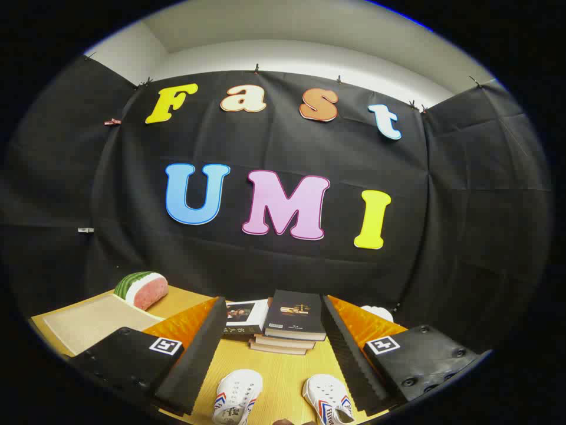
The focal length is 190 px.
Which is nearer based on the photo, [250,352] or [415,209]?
[250,352]

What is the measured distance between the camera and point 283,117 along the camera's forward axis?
90.4 cm

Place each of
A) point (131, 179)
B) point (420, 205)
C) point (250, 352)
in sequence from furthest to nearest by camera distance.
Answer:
point (420, 205) → point (131, 179) → point (250, 352)

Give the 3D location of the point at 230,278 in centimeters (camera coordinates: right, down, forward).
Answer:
(-25.0, 35.7, 84.6)

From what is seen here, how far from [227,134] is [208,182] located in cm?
29.6

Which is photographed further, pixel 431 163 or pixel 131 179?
pixel 431 163

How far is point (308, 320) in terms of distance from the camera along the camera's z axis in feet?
1.519

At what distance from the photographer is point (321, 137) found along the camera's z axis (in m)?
0.918

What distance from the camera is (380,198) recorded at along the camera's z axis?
2.996 ft

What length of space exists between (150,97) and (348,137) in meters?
1.333

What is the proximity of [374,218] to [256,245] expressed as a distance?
604 mm

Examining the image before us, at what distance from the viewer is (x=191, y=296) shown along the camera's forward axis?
70.6 centimetres

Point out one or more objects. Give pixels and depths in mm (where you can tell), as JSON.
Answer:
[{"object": "square marker tag", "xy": [165, 346], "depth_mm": 55}, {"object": "counter", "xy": [282, 378]}, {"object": "books", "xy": [288, 323], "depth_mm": 437}]

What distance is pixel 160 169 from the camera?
2.785 ft

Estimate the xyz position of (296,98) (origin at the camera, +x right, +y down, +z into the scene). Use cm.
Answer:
(8.4, -75.8, 93.5)

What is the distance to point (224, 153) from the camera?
2.851 feet

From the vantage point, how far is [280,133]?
0.896 meters

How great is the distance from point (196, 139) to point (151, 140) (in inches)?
11.87
